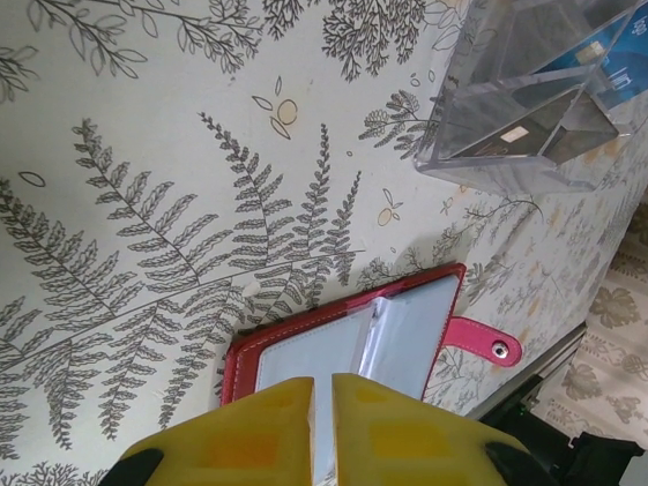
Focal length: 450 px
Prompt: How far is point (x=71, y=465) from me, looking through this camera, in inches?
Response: 5.0

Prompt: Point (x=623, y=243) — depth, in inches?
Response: 27.0

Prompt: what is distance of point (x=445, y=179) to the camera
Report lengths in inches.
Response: 8.1

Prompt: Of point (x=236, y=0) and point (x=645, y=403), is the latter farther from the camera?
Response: Yes

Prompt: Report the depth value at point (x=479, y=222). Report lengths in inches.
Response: 10.3

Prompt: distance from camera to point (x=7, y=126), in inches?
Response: 3.3

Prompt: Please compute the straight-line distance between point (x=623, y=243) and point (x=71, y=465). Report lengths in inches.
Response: 30.3

